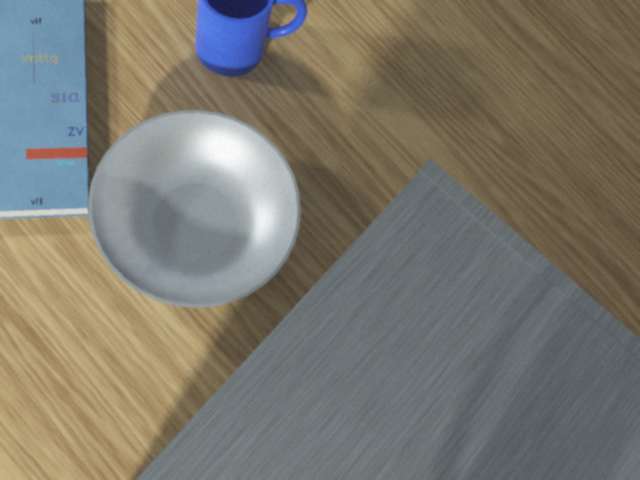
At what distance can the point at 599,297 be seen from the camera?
2.826 ft

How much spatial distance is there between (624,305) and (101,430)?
0.507 m

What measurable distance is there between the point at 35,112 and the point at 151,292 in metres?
0.206

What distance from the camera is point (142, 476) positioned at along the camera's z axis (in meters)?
0.478

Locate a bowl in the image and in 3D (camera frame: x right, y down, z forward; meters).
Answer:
(194,208), at (-0.117, -0.029, 0.818)

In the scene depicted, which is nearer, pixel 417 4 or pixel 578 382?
pixel 578 382

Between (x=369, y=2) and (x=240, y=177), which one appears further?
(x=369, y=2)

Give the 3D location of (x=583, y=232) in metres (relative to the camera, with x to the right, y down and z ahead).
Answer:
(0.264, -0.008, 0.881)

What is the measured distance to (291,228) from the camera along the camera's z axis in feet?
2.586

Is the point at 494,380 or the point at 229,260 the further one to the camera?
the point at 229,260

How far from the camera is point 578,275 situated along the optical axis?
0.865 meters

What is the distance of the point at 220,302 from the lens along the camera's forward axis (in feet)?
2.456

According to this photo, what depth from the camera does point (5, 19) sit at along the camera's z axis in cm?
82.8

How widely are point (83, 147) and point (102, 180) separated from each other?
0.048 m

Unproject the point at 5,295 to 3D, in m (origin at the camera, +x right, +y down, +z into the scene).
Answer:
(-0.275, 0.048, 0.768)

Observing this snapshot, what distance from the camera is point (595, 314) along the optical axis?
552 mm

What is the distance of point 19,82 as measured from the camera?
0.810 meters

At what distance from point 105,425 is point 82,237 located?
6.69 inches
